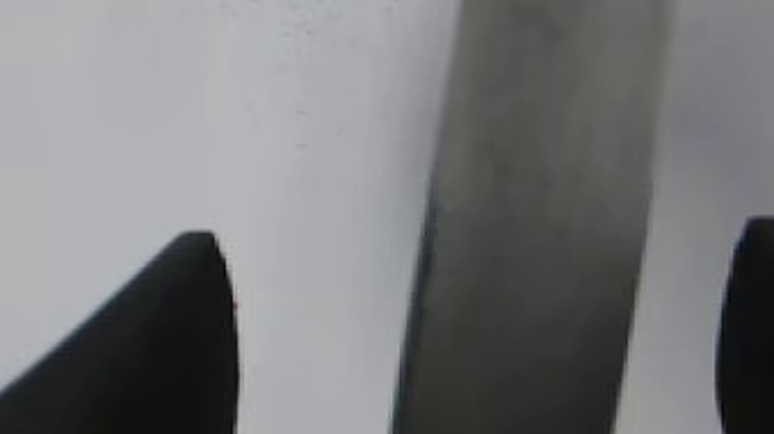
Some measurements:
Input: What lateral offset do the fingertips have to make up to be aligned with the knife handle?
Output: 0.5 centimetres to the right
